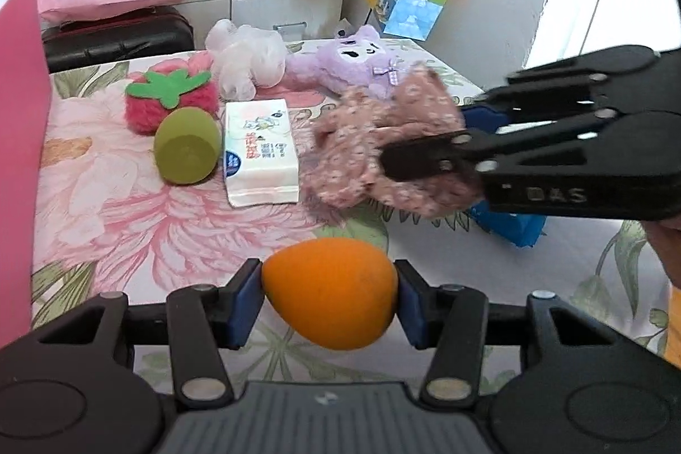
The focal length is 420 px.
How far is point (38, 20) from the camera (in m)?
0.254
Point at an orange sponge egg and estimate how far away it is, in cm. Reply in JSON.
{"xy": [333, 289], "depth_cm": 12.0}
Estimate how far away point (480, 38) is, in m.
0.740
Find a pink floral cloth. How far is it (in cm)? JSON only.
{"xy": [345, 175], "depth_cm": 21.2}
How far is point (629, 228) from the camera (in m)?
0.258
